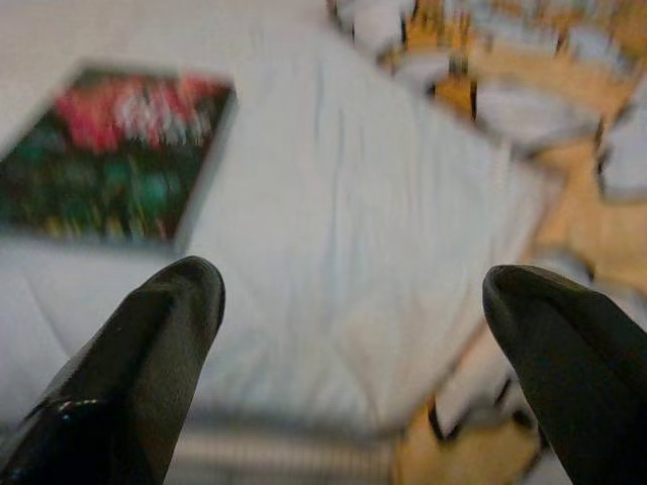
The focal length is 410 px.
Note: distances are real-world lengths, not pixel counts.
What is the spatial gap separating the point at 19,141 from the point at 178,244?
15.0 centimetres

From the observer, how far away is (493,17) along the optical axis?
2.030 ft

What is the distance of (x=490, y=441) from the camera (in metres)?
0.231

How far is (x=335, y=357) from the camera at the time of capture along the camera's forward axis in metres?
0.249

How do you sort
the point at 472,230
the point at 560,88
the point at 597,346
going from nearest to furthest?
the point at 597,346 < the point at 472,230 < the point at 560,88

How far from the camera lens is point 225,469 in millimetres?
270

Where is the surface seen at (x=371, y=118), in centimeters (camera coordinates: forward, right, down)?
(39.2, 4.6, -11.6)

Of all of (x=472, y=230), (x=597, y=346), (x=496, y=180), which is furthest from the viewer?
(x=496, y=180)

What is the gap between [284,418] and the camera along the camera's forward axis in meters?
0.248

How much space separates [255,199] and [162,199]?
0.064m

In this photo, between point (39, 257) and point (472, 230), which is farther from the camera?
point (472, 230)

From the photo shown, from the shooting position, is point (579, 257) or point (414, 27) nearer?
point (579, 257)

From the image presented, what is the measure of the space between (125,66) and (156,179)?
0.598ft

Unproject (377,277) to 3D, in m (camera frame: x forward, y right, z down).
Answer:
(0.273, 0.036, 0.025)

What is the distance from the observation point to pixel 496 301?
9.8 cm

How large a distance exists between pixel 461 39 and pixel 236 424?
472mm

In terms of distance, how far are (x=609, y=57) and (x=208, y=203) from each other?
57.4 centimetres

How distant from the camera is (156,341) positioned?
0.066 metres

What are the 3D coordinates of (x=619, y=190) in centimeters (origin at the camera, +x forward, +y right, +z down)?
(29.3, 21.2, -3.5)

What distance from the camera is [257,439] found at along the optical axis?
259 mm

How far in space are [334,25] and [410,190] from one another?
0.337 m

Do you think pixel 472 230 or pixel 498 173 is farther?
pixel 498 173

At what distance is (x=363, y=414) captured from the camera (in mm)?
245
